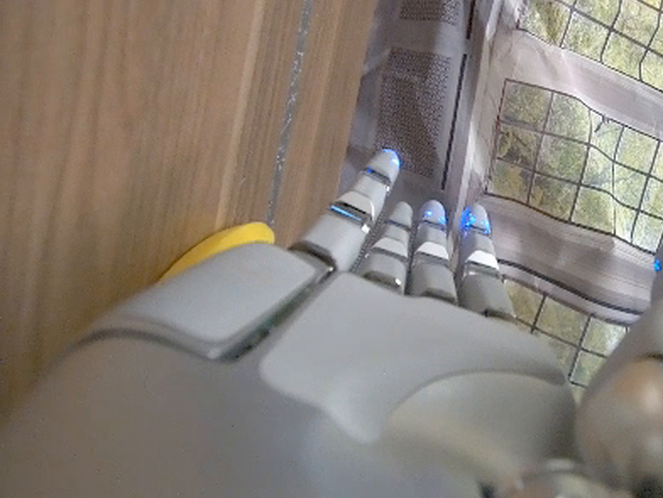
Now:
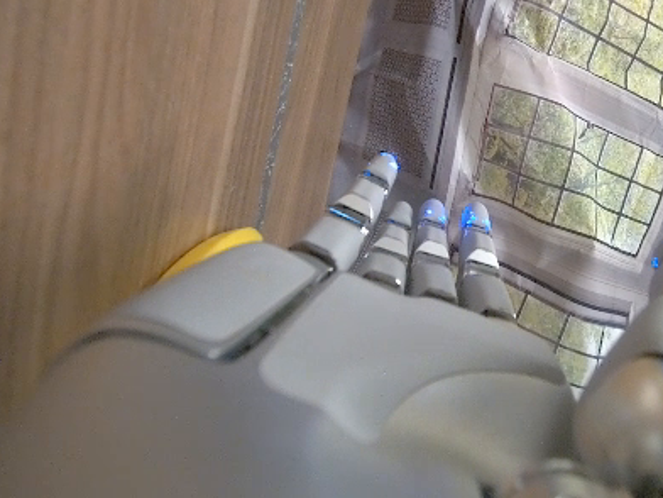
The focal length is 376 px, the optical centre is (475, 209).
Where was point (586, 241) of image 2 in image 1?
[605, 238]
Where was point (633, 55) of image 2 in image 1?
[647, 46]
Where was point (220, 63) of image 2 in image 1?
[230, 40]
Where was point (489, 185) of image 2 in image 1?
[502, 184]
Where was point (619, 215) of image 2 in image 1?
[638, 212]
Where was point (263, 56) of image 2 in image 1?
[273, 40]
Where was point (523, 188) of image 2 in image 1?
[538, 186]
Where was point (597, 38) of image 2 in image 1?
[610, 29]
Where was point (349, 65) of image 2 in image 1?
[357, 64]
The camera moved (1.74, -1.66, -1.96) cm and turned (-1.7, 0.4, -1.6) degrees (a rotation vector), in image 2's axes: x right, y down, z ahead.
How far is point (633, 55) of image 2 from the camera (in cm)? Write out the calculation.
In image 1: (647, 46)
Lens distortion: small, but non-square pixels can throw off triangulation
Depth ≈ 57.8 cm
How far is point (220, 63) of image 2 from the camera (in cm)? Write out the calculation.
In image 1: (230, 40)
Lens distortion: small, but non-square pixels can throw off triangulation
Depth ≈ 22.8 cm
